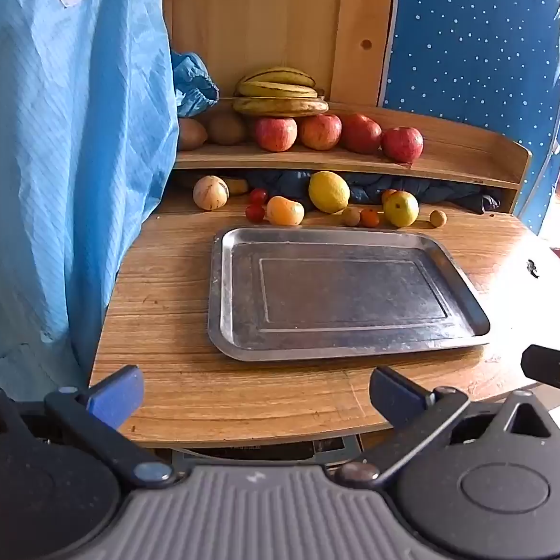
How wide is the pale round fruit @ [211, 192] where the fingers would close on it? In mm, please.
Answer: 51 millimetres.
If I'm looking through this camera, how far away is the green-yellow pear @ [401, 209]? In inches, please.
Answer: 17.8 inches.
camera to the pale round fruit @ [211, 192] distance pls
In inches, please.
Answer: 18.3 inches.
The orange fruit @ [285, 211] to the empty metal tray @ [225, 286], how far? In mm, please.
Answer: 144 millimetres.
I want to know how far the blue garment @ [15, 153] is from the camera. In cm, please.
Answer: 22.5 centimetres.
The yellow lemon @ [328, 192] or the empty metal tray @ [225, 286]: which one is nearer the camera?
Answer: The empty metal tray.
